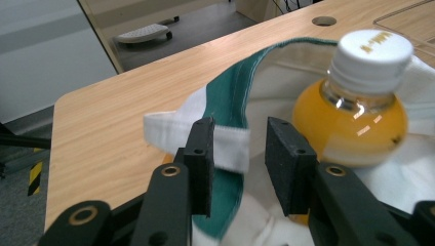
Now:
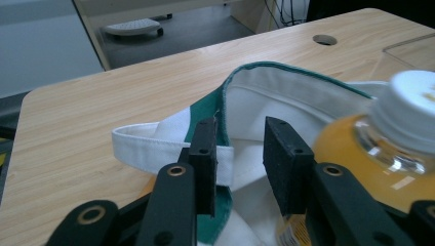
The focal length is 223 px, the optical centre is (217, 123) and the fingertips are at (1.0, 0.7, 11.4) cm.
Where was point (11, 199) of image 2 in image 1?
[55, 184]
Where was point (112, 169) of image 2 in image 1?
[134, 154]
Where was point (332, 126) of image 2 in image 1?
[305, 93]
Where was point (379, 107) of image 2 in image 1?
[334, 64]
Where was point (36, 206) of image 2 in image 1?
[75, 188]
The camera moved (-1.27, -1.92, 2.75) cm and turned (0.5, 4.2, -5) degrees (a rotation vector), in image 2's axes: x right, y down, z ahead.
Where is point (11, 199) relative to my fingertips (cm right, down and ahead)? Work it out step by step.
In image 1: (55, 184)
Lens distortion: small
With the camera's turn undone = (55, 184) rotated by (-0.5, -4.2, 5) degrees = (23, 174)
Disparity in y = 174 − 199 = -25 px
Pixels from centre = 174 − 123 = 51 px
Depth = (focal length × move down − pixels from centre × move ahead) ÷ disparity = (223 × (-1.92) − 51 × 2.75) ÷ (-25) = (-428.16 − 140.25) ÷ (-25) = -568.41 ÷ (-25) = 22.7 cm
Right of the camera = (x − centre x) × depth ÷ focal length = (11 − 217) × 22.7 ÷ 223 = -21.0 cm
Down from the camera = (y − centre y) × depth ÷ focal length = (199 − 123) × 22.7 ÷ 223 = 7.7 cm
Offset = (right, down, depth) − fingertips = (-21.0, 7.7, 22.7) − (1.0, 0.7, 11.4) = (-22.0, 7.0, 11.3) cm
Between the fingers? no
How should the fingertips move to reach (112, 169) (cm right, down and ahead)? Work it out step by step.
In image 1: (134, 154)
Lens distortion: small
With the camera's turn undone = (134, 154) rotated by (-0.5, -4.2, 5) degrees = (112, 149)
Disparity in y = 149 − 169 = -20 px
Pixels from centre = 149 − 123 = 26 px
Depth = (focal length × move down − pixels from centre × move ahead) ÷ disparity = (223 × (-1.92) − 26 × 2.75) ÷ (-20) = (-428.16 − 71.5) ÷ (-20) = -499.66 ÷ (-20) = 25.0 cm
Right of the camera = (x − centre x) × depth ÷ focal length = (112 − 217) × 25.0 ÷ 223 = -11.8 cm
Down from the camera = (y − centre y) × depth ÷ focal length = (169 − 123) × 25.0 ÷ 223 = 5.2 cm
Offset = (right, down, depth) − fingertips = (-11.8, 5.2, 25.0) − (1.0, 0.7, 11.4) = (-12.8, 4.5, 13.6) cm
Between the fingers? no
